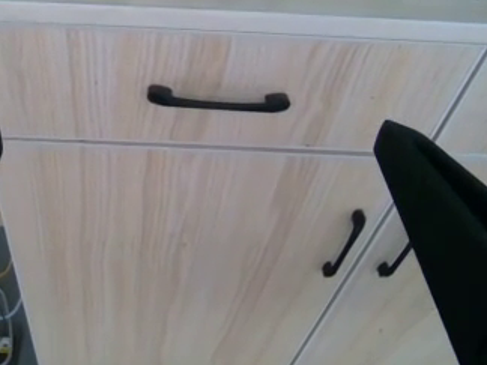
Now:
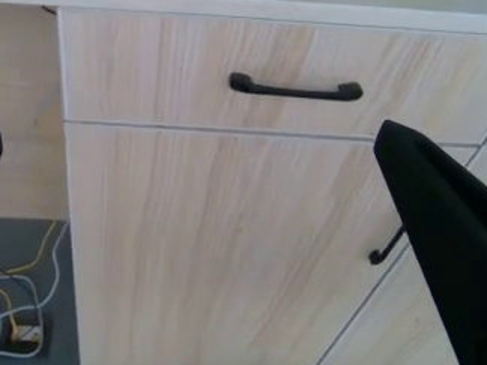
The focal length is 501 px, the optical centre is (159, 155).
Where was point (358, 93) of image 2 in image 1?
[285, 104]
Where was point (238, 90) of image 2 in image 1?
[158, 104]
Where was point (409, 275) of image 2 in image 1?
[366, 287]
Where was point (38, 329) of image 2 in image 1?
[7, 340]
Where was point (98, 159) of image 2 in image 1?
[25, 176]
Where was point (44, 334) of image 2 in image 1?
[13, 345]
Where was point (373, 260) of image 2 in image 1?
[326, 272]
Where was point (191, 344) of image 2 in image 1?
[152, 357]
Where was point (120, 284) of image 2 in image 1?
[69, 299]
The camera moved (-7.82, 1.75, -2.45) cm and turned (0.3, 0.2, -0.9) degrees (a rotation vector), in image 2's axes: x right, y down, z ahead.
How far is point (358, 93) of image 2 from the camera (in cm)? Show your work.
Match in image 1: (285, 104)
Lens distortion: small
Corrected for the turn = (285, 104) rotated by (-0.3, -0.2, 0.9) degrees = (284, 109)
Disparity in x = 284 - 358 = -74 px
Pixels from centre = 284 - 159 = 125 px
Depth = (focal length × move right - pixels from centre × move ahead) / disparity = (501 × (-7.82) - 125 × (-2.45)) / (-74) = (-3917.82 - (-306.25)) / (-74) = -3611.57 / (-74) = 48.8 cm
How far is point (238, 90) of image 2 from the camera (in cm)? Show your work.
Match in image 1: (158, 104)
Lens distortion: small
Corrected for the turn = (158, 104) rotated by (-0.3, -0.2, 0.9) degrees = (157, 107)
Disparity in x = 157 - 238 = -81 px
Pixels from centre = 157 - 159 = -2 px
Depth = (focal length × move right - pixels from centre × move ahead) / disparity = (501 × (-7.82) - (-2) × (-2.45)) / (-81) = (-3917.82 - 4.9) / (-81) = -3922.72 / (-81) = 48.4 cm
